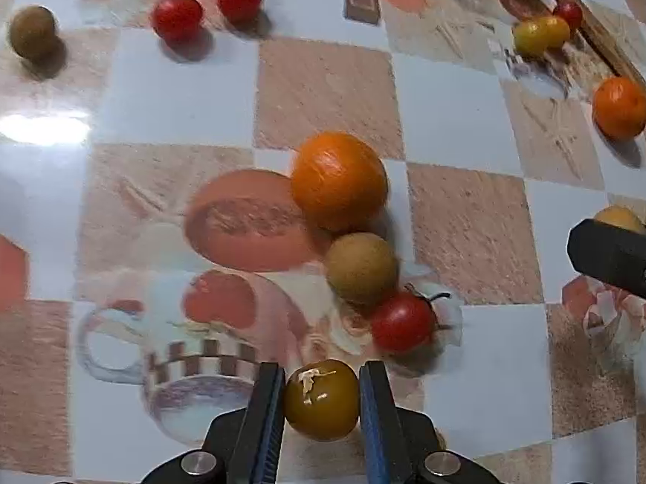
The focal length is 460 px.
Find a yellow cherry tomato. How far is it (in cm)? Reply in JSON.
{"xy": [320, 398], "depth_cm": 11.6}
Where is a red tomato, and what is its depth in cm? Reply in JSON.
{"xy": [402, 320], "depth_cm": 15.3}
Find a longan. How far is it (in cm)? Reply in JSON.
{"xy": [361, 268], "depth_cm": 15.3}
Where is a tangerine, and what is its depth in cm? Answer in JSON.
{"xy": [339, 181], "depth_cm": 15.0}
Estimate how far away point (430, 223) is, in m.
0.190
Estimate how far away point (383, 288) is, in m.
0.156
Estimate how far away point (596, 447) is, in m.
0.182
